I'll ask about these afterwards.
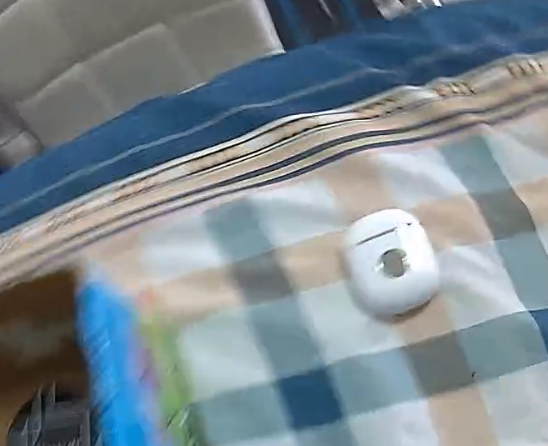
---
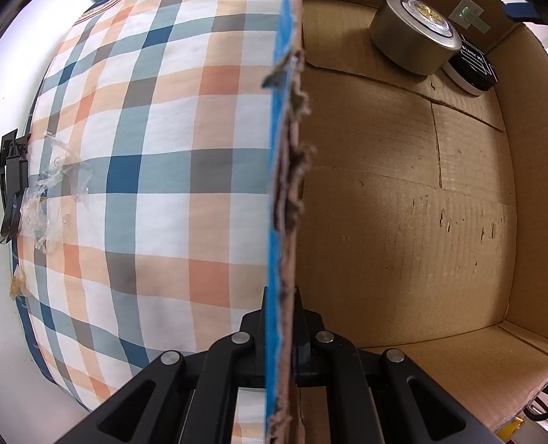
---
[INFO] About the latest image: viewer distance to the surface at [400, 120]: 15 centimetres
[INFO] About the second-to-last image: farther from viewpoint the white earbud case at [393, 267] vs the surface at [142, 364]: the white earbud case at [393, 267]
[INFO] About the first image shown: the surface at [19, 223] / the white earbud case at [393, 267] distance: 26 centimetres
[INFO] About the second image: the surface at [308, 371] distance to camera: 6 centimetres
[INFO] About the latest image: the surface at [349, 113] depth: 15 centimetres
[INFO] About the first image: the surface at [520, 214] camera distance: 29 centimetres
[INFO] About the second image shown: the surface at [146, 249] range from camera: 15 centimetres
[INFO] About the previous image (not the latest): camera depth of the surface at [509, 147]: 30 centimetres
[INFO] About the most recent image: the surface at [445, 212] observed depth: 14 centimetres
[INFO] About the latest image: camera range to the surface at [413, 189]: 14 centimetres
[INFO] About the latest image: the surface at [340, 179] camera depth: 14 centimetres
